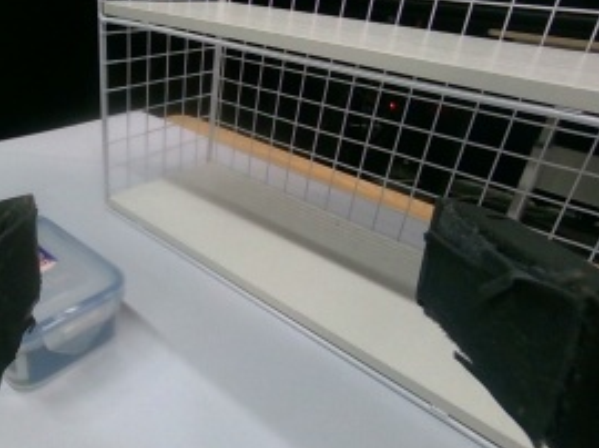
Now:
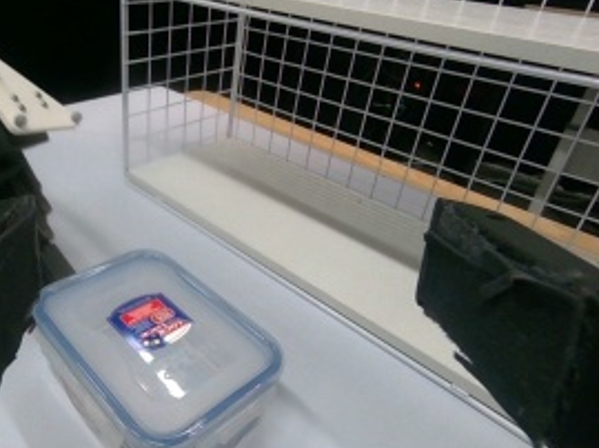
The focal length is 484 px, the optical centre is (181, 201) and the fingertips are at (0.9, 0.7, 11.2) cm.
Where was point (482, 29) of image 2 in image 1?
[445, 61]
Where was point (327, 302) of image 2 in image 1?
[305, 324]
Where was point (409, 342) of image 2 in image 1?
[390, 365]
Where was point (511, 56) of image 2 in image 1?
[473, 87]
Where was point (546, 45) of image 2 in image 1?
[504, 76]
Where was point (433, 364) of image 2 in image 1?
[414, 386]
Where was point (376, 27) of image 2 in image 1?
[346, 59]
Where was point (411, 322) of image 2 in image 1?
[391, 344]
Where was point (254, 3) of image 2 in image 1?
[228, 34]
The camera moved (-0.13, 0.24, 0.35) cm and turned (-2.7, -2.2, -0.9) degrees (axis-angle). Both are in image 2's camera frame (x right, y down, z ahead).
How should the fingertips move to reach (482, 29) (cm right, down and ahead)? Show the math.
Match in image 1: (445, 61)
Lens distortion: small
Without the rotation = (445, 61) rotated by (2.7, 2.2, 0.9) degrees = (476, 37)
Shift in y = 37 - 29 = 8 px, too small to triangulate
Estimated depth: about 22.9 cm
Right of the camera: about 14.4 cm
Down from the camera: about -8.2 cm
Offset = (right, down, depth) - fingertips = (14.4, -8.2, 22.9) - (0.9, 0.7, 11.2) = (13.5, -8.9, 11.7) cm
Between the fingers? no
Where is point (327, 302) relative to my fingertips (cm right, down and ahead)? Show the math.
Match in image 1: (305, 324)
Lens distortion: small
Without the rotation = (305, 324) rotated by (2.7, 2.2, 0.9) degrees = (322, 303)
Shift in x = 322 - 327 = -5 px, too small to triangulate
Estimated depth: about 34.5 cm
Right of the camera = (x - centre x) * depth / focal length = (327 - 181) * 34.5 / 484 = 10.4 cm
Down from the camera = (y - centre y) * depth / focal length = (302 - 201) * 34.5 / 484 = 7.2 cm
Offset = (right, down, depth) - fingertips = (10.4, 7.2, 34.5) - (0.9, 0.7, 11.2) = (9.5, 6.5, 23.3) cm
Between the fingers? no
